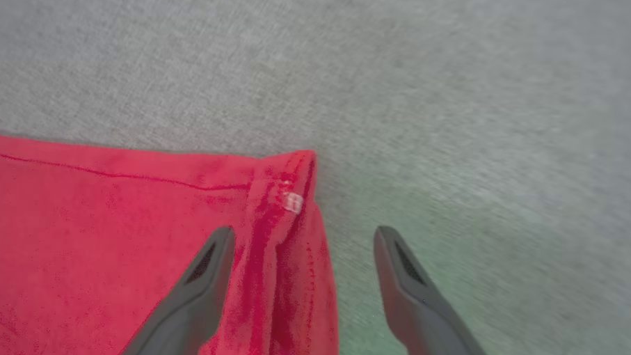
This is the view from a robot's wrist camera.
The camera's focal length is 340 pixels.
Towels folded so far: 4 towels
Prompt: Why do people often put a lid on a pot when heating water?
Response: A lid keeps the heat in, so the water boils faster.

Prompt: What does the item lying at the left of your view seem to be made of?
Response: It seems to be made of soft fabric.

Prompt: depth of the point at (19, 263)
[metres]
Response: approx. 0.126 m

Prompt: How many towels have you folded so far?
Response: 4 towels.

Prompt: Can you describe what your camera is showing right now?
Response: A piece of red cloth with a folded edge lies on a plain grey-green surface, with my two dark gripper fingers in front of it.

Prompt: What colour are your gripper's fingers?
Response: Dark grey or black.

